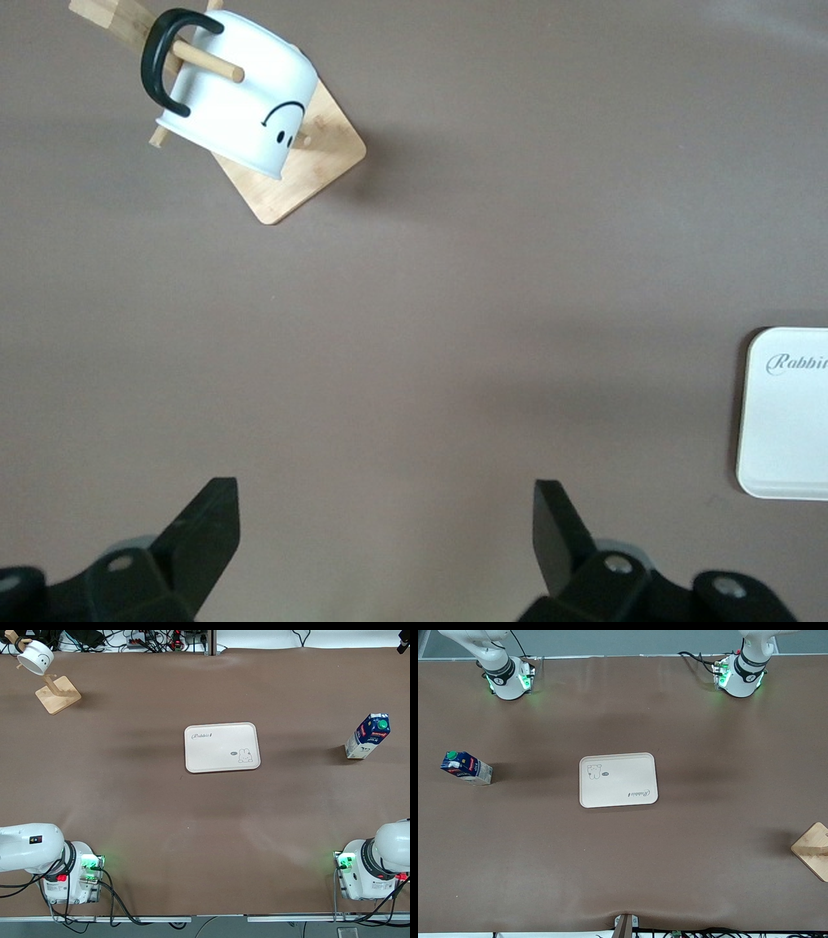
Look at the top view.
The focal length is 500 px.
left-right and up-down from the gripper axis to the cup located at 247,112: Left by 105 millimeters; up by 184 millimeters
